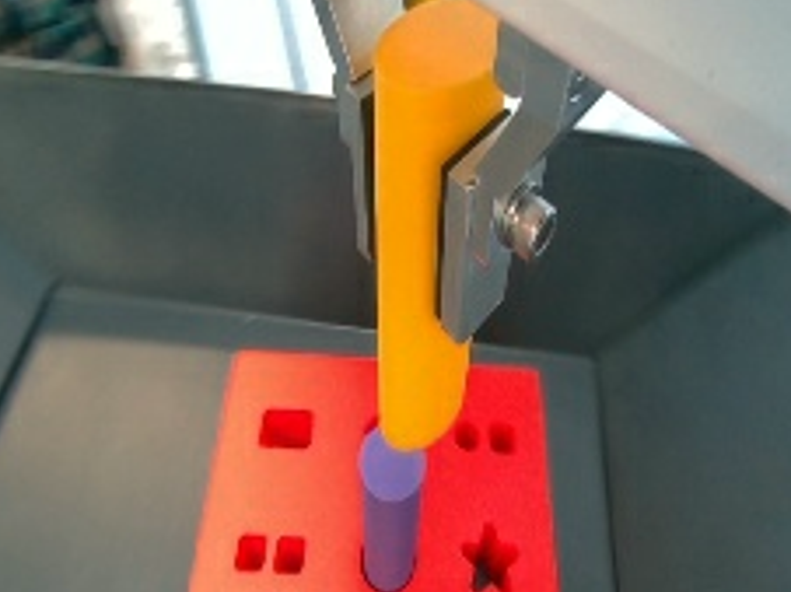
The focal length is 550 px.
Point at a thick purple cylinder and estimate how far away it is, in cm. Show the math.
Location: (393, 478)
Edges: (364, 509), (416, 515)
Span in pixels = √((416 − 364)² + (515 − 509)²) = 52 px
Physical span ≈ 2.6 cm
Depth = focal length × physical span / span in pixels = 550 × 2.6 / 52 = 27.5 cm
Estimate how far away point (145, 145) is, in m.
0.408
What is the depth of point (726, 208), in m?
0.389
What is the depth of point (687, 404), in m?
0.399
